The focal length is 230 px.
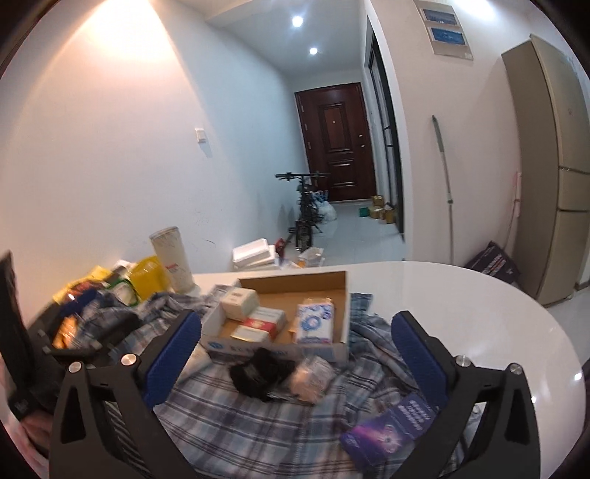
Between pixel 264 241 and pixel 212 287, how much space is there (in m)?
1.072

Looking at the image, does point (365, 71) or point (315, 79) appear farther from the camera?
point (315, 79)

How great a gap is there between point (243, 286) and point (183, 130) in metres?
1.123

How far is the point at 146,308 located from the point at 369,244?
2.268 meters

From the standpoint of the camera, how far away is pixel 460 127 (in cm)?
100.1

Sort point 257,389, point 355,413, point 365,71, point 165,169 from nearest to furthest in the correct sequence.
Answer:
point 355,413
point 257,389
point 165,169
point 365,71

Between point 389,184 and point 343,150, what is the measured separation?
1.357 m

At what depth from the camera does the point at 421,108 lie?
1.046 meters

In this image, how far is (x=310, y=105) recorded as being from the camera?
11.525 feet

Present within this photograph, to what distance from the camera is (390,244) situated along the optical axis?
226.1 centimetres

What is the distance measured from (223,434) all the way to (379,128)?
340.1 centimetres

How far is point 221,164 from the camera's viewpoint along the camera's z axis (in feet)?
4.890

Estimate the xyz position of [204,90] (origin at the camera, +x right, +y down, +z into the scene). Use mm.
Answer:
(-631, -1096, 1222)

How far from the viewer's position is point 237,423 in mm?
214

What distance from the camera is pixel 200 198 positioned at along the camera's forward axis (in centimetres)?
129.0

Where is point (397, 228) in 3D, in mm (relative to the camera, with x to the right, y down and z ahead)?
(1272, -219, 2586)

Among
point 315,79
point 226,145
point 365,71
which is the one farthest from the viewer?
point 315,79

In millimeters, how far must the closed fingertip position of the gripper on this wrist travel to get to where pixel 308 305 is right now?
204

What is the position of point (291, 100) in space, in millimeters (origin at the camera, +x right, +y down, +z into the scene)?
(-36, -2510, 3306)

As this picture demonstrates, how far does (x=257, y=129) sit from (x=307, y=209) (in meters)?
1.040

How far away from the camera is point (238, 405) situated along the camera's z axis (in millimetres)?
241

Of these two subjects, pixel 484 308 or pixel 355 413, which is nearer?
pixel 355 413

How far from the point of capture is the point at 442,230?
1300 millimetres

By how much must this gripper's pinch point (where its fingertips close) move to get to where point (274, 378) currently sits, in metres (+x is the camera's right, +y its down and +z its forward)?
(-0.026, 0.132, 0.123)

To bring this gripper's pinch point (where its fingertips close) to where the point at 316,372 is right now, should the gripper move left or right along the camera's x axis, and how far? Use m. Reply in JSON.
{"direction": "right", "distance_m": 0.026}

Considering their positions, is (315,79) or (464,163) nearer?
(464,163)

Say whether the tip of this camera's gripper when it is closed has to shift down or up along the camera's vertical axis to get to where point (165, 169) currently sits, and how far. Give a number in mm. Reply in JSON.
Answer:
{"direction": "up", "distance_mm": 440}
